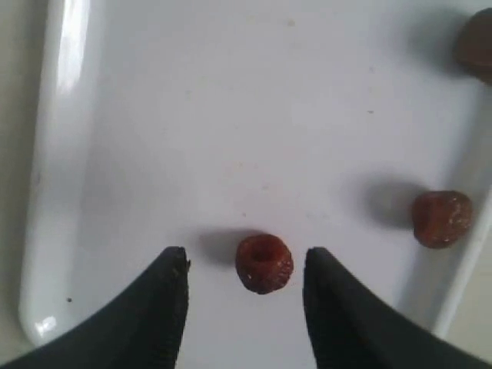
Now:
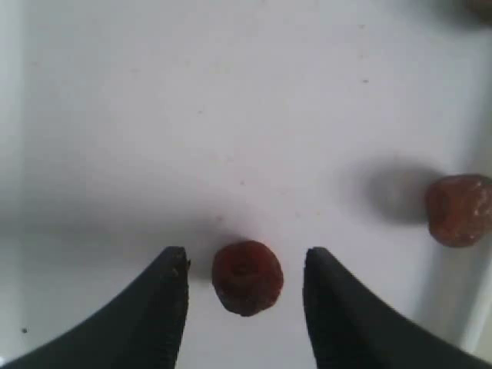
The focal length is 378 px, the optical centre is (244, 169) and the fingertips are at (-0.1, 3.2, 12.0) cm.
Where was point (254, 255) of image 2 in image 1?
[270, 246]
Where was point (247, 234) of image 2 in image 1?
[265, 228]
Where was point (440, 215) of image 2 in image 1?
[423, 222]
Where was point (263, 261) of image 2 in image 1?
[277, 251]
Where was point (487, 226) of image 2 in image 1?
[459, 232]
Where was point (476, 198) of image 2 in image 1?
[451, 210]
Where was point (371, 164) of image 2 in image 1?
[369, 177]
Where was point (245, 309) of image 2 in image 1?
[261, 289]
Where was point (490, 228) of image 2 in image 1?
[462, 234]
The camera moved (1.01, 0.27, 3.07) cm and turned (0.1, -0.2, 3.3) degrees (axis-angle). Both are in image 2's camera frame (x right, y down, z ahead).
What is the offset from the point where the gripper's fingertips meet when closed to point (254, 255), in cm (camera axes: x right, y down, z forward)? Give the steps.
Same point in image 1: (270, 246)
Lens distortion: small
Without the rotation = (270, 246) rotated by (-0.1, 0.2, -3.3) degrees = (276, 245)
Shift in x = 276 − 254 = 22 px
Pixels from centre = 276 − 244 = 32 px
Depth = (focal length × move right − pixels from centre × move ahead) ÷ shift = (378 × 1.01 − 32 × 3.07) ÷ 22 = (381.78 − 98.24) ÷ 22 = 283.54 ÷ 22 = 12.9 cm
Right of the camera = (x − centre x) × depth ÷ focal length = (254 − 244) × 12.9 ÷ 378 = 0.3 cm
Down from the camera = (y − centre y) × depth ÷ focal length = (255 − 169) × 12.9 ÷ 378 = 2.9 cm
From the fingertips = (right, down, depth) − fingertips = (0.3, 2.9, 12.9) − (-0.1, 3.2, 12.0) = (0.4, -0.3, 0.9) cm
Would closing now pinch that exact spot? maybe
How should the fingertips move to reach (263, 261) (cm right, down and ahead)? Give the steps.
Same point in image 1: (277, 251)
Lens distortion: small
Without the rotation = (277, 251) rotated by (-0.1, 0.2, -3.3) degrees = (283, 250)
Shift in x = 283 − 263 = 20 px
Pixels from centre = 283 − 244 = 39 px
Depth = (focal length × move right − pixels from centre × move ahead) ÷ shift = (378 × 1.01 − 39 × 3.07) ÷ 20 = (381.78 − 119.73) ÷ 20 = 262.05 ÷ 20 = 13.1 cm
Right of the camera = (x − centre x) × depth ÷ focal length = (263 − 244) × 13.1 ÷ 378 = 0.7 cm
Down from the camera = (y − centre y) × depth ÷ focal length = (261 − 169) × 13.1 ÷ 378 = 3.2 cm
From the fingertips = (right, down, depth) − fingertips = (0.7, 3.2, 13.1) − (-0.1, 3.2, 12.0) = (0.8, 0.0, 1.1) cm
Would closing now pinch that exact spot? maybe
